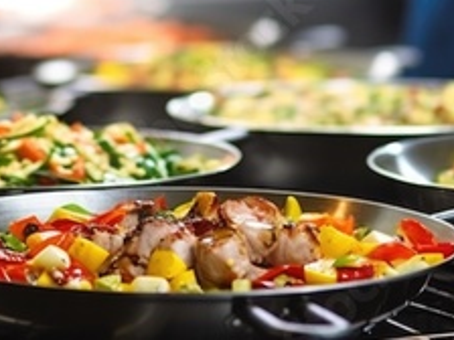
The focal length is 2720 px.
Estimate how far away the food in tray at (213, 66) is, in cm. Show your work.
Edge pixels: (100, 82), (319, 61)
Actual size ≈ 20.4 cm
Size in the image = √((319 − 100)² + (82 − 61)²) = 220 px
Depth = focal length × actual size ÷ size in the image = 2720 × 20.4 ÷ 220 = 252.2 cm
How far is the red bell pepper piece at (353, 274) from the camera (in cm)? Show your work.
Edge pixels: (336, 275), (374, 272)
Actual size ≈ 2.2 cm
Size in the image = √((374 − 336)² + (275 − 272)²) = 38 px
Depth = focal length × actual size ÷ size in the image = 2720 × 2.2 ÷ 38 = 157.5 cm
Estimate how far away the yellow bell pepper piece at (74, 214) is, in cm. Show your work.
Edge pixels: (51, 213), (94, 216)
Actual size ≈ 2.6 cm
Size in the image = √((94 − 51)² + (216 − 213)²) = 43 px
Depth = focal length × actual size ÷ size in the image = 2720 × 2.6 ÷ 43 = 164.5 cm
